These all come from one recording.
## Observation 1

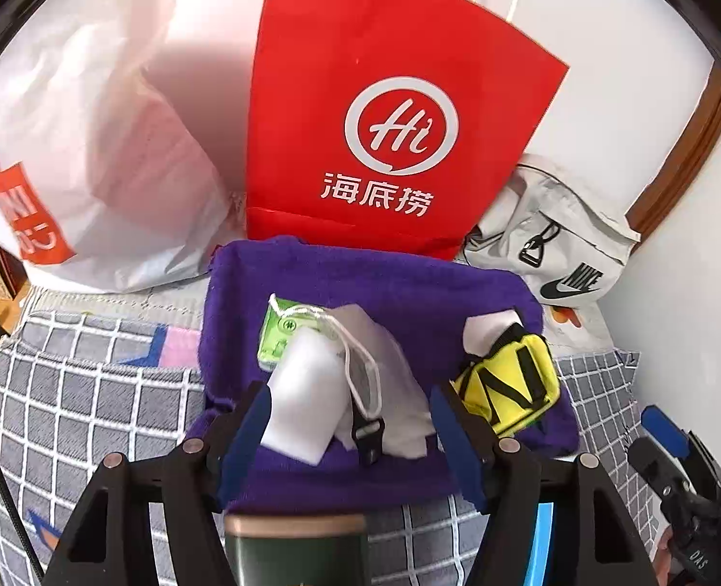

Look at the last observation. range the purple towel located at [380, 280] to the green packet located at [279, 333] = 120 millimeters.
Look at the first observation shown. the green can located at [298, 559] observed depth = 102 millimeters.
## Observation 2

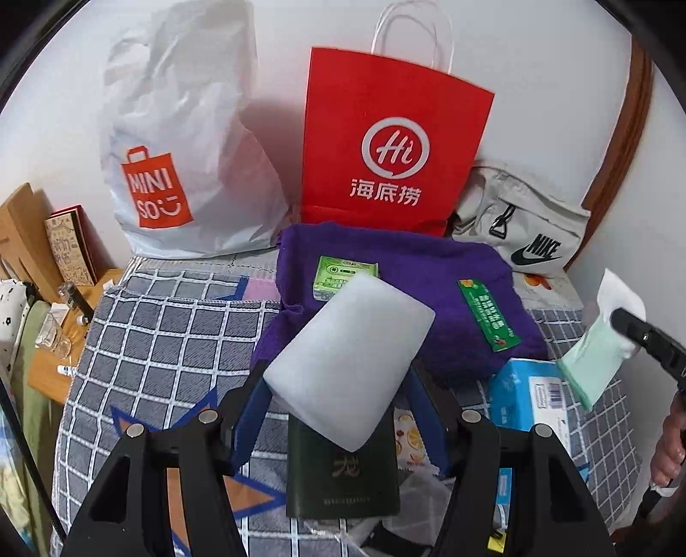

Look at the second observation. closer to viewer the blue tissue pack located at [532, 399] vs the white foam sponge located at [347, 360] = The white foam sponge.
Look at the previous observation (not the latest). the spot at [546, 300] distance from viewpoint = 364 millimeters.
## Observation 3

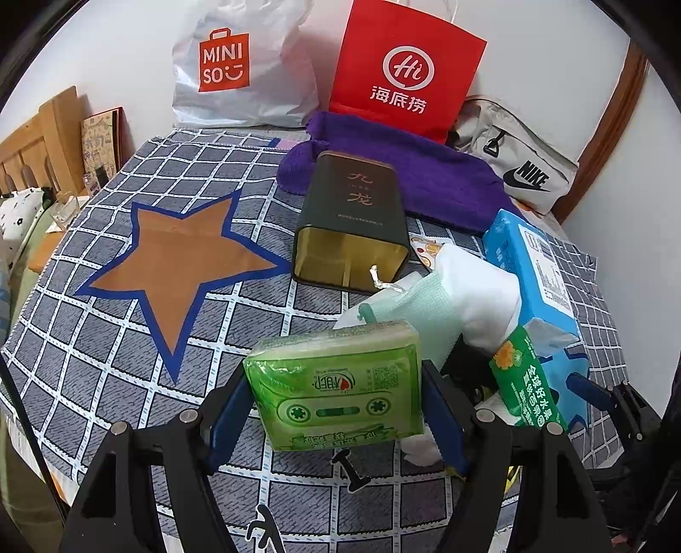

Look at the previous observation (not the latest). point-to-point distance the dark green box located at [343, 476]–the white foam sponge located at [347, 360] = 102 millimeters.
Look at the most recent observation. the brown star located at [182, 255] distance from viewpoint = 195 millimeters.
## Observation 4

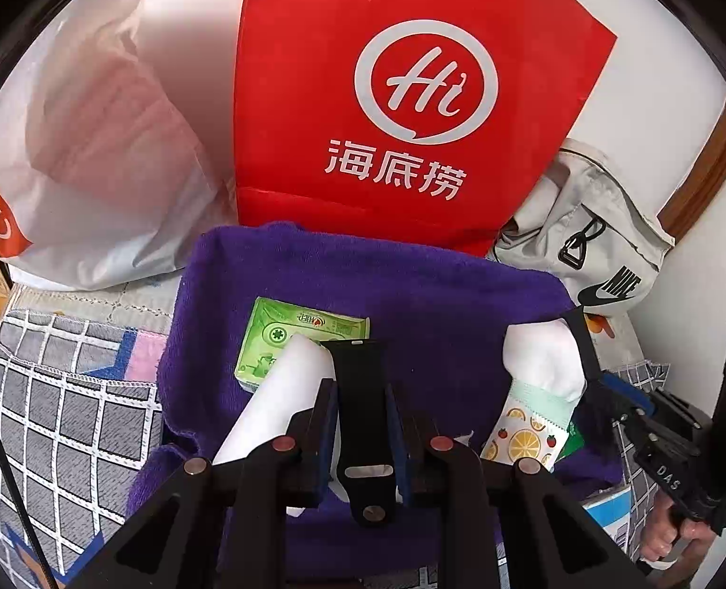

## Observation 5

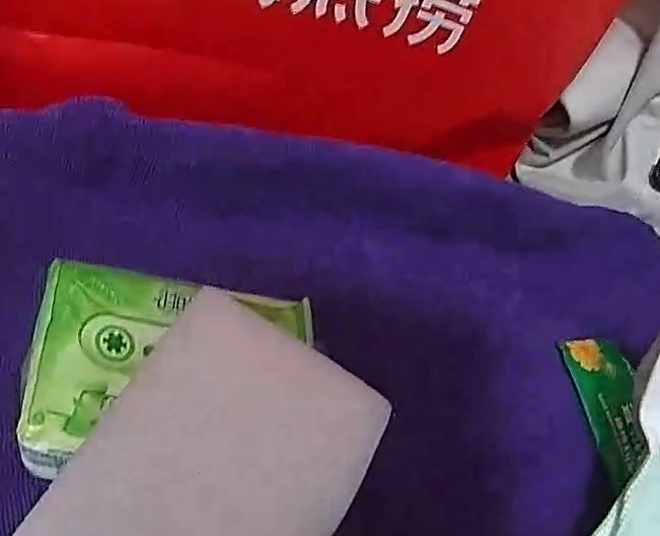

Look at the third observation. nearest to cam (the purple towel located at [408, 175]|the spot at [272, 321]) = The spot at [272, 321].
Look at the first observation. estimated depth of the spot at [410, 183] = 235 millimeters.
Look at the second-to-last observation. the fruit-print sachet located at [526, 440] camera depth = 162 millimeters.
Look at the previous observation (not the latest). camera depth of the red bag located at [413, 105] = 145 millimeters.
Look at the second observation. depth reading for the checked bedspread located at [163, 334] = 252 millimeters.
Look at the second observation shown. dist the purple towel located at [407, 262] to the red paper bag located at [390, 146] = 169 millimeters.
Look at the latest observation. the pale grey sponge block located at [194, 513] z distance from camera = 101 millimeters.
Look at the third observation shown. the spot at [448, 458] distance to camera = 69 millimeters.
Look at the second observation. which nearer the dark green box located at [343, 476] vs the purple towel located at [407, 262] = The dark green box.
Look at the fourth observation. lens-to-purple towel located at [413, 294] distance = 233 millimeters.
